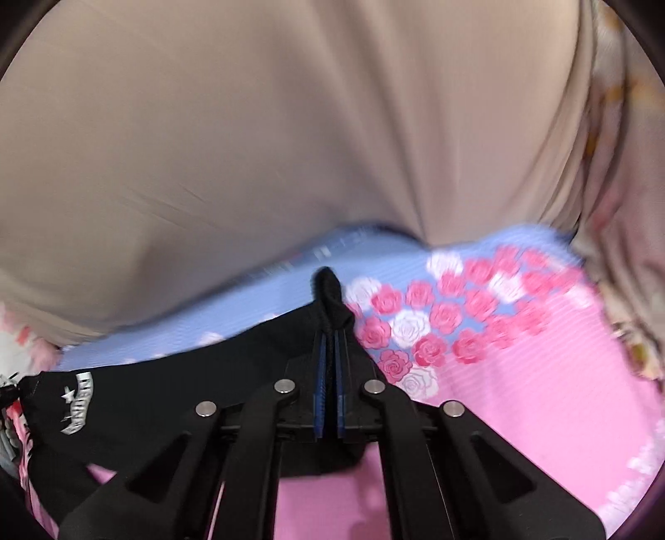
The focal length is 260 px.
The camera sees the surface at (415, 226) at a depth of 0.290 m.
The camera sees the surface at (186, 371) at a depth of 0.265 m.
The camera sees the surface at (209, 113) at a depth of 0.169 m.
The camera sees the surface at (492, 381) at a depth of 0.169 m.
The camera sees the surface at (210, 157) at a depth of 0.200 m.
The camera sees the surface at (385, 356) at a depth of 0.222 m.
